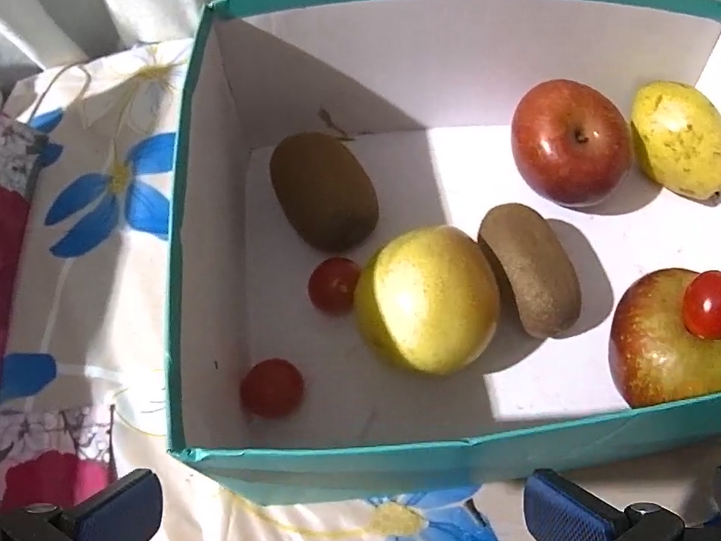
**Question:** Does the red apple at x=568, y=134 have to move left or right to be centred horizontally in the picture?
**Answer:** left

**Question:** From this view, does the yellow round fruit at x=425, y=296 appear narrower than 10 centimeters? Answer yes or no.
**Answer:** Yes

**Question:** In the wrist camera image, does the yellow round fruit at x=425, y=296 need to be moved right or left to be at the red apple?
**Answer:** right

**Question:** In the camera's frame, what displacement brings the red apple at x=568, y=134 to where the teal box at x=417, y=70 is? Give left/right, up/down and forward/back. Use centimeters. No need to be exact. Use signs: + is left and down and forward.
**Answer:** [7, -4, 2]

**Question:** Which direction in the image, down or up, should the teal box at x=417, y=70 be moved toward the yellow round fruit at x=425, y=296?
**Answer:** down

